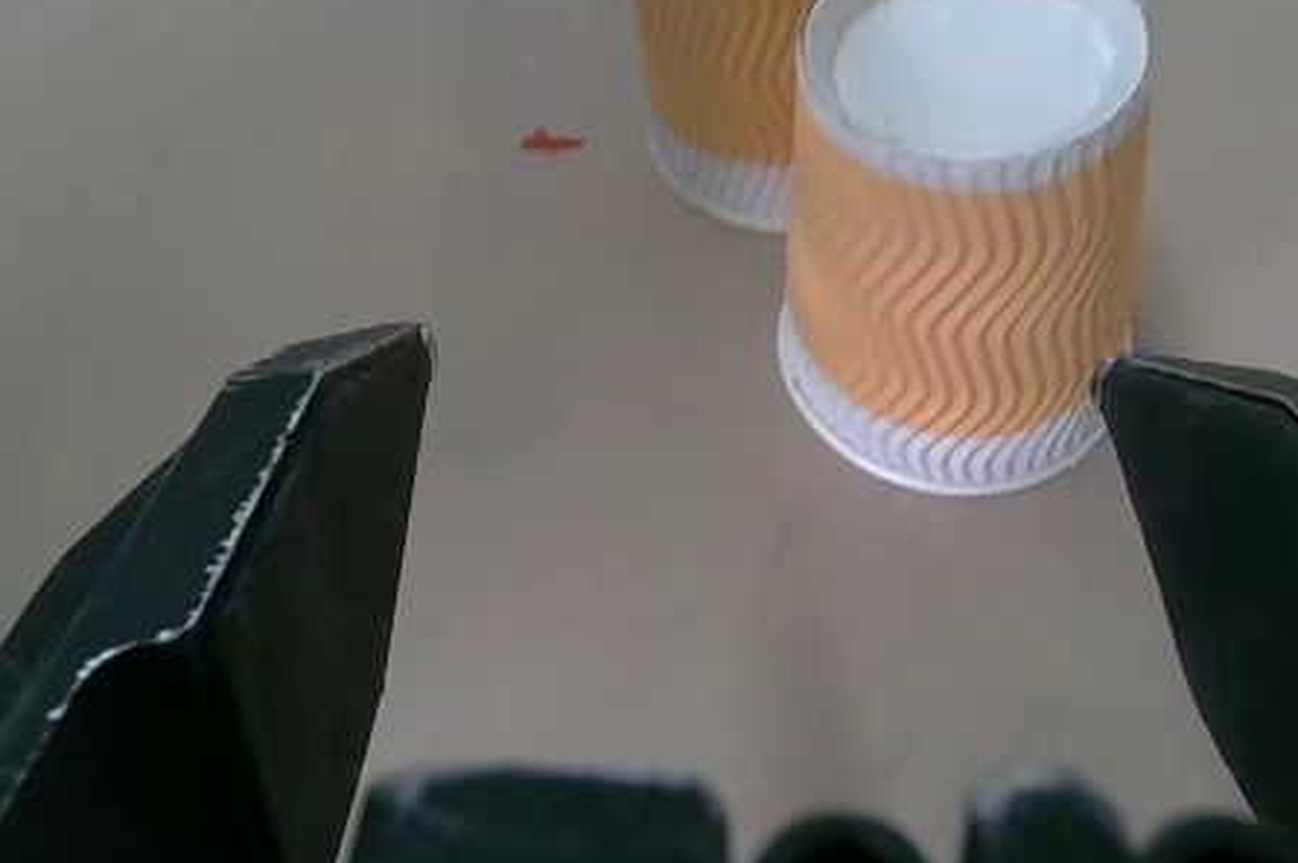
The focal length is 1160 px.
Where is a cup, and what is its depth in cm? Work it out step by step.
Pixel: (972, 115)
Opposite edges: (795, 197), (1138, 223)
Span in pixels = sqrt((1138 - 795)**2 + (223 - 197)**2) = 344 px
Physical span ~ 5.7 cm
Distance = focal length * physical span / span in pixels = 1160 * 5.7 / 344 = 19.2 cm
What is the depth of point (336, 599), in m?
0.074
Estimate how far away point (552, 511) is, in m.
0.235
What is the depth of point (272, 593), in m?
0.064
